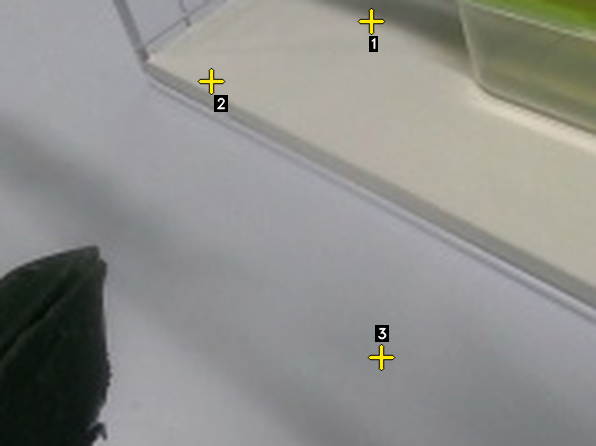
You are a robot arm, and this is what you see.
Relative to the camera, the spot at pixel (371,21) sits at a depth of thirty-two centimetres.
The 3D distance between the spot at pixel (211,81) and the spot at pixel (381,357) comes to fifteen centimetres.
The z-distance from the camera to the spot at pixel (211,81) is thirty-one centimetres.
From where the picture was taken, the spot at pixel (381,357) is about twenty-two centimetres away.
